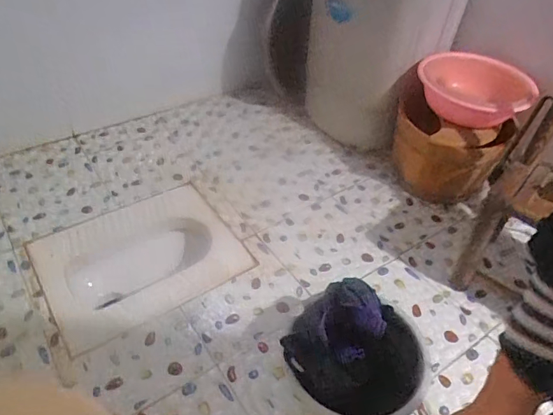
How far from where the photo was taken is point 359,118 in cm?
162.7

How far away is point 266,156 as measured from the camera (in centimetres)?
161.9

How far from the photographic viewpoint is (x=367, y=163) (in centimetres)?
170.1

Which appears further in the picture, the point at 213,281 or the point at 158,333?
the point at 213,281

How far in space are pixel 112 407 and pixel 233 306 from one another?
0.366 metres

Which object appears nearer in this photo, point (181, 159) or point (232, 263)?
point (232, 263)

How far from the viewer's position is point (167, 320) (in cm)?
113.1

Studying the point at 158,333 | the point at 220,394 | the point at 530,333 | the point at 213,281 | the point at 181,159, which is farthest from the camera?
the point at 181,159

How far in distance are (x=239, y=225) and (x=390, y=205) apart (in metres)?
0.524

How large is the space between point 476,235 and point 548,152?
0.872 ft

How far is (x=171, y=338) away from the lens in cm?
109.6

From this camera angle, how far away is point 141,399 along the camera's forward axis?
0.967m

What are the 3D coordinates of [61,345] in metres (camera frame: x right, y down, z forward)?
(-0.510, 0.329, 1.051)

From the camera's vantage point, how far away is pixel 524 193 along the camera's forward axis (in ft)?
3.517

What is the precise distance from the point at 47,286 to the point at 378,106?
1.189 metres

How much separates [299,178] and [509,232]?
680 millimetres

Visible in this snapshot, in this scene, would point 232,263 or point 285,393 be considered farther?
point 232,263

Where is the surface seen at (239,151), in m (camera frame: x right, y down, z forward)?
(-0.133, -0.205, 1.609)

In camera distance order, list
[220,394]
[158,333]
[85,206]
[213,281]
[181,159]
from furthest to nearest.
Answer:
[181,159]
[85,206]
[213,281]
[158,333]
[220,394]

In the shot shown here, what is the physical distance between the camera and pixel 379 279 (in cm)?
127.3

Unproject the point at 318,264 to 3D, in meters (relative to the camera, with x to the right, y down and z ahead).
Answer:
(0.124, 0.166, 1.293)

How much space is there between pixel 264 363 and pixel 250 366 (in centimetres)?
3.4

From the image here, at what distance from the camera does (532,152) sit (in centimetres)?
109.9
